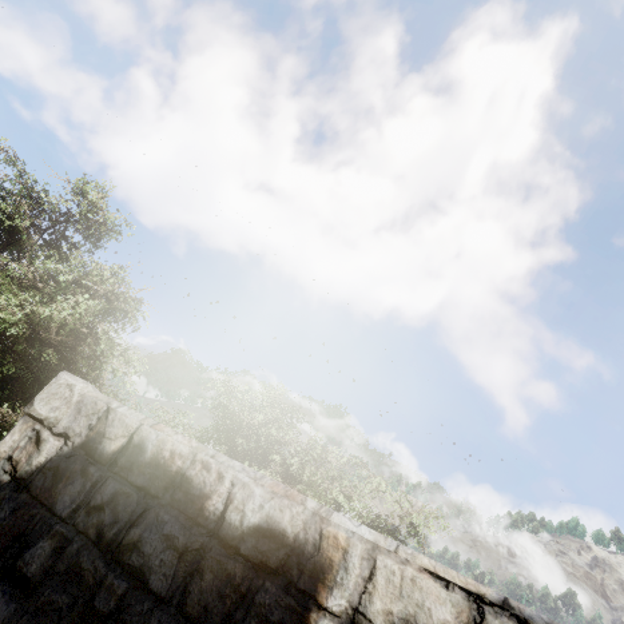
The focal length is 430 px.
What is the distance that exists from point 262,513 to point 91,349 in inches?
187

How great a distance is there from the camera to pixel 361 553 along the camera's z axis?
101 inches

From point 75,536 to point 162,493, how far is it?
62 cm

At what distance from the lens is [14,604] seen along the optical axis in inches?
110

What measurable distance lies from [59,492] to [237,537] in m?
1.47

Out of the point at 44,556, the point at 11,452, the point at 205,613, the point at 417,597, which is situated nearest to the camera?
the point at 417,597

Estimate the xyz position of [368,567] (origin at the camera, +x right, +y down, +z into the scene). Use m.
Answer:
(0.31, 1.43, 2.52)

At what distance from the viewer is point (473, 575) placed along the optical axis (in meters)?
65.9

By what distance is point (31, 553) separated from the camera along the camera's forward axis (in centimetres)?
298

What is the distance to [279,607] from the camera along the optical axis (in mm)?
2491

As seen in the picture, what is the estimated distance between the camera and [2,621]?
2.75 meters

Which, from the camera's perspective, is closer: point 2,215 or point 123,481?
point 123,481

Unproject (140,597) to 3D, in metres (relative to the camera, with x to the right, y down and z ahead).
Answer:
(-1.03, 1.70, 2.67)

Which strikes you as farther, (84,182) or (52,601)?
(84,182)

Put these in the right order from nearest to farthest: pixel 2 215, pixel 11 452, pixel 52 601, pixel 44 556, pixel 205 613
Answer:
1. pixel 205 613
2. pixel 52 601
3. pixel 44 556
4. pixel 11 452
5. pixel 2 215

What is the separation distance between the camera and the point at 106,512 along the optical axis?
3052mm

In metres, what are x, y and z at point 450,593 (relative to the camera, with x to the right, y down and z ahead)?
(0.73, 1.47, 2.37)

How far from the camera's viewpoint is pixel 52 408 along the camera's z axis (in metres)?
3.69

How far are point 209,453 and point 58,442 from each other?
1334 millimetres

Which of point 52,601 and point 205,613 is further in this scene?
point 52,601

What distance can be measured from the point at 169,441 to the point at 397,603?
1.87m

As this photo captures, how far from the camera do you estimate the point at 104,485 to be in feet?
10.4

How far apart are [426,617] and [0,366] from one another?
7.05 metres
